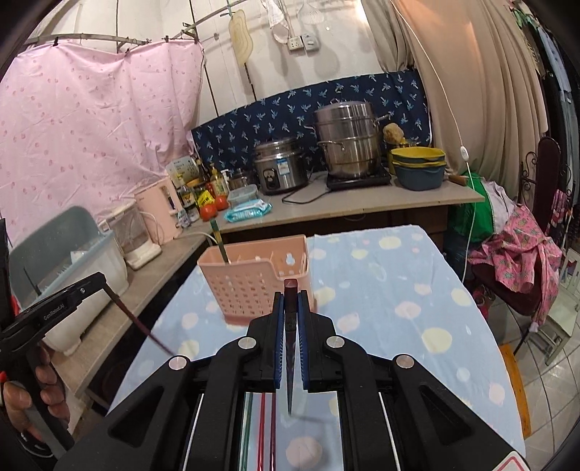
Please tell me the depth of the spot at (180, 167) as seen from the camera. Approx. 47.1 inches
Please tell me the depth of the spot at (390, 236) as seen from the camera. Approx. 23.0 inches
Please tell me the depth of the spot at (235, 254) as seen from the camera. Approx. 16.2 inches
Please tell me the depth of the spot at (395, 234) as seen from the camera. Approx. 23.0 inches
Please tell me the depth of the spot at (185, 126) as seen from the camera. Approx. 46.0 inches
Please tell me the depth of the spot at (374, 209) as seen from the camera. Approx. 28.2 inches
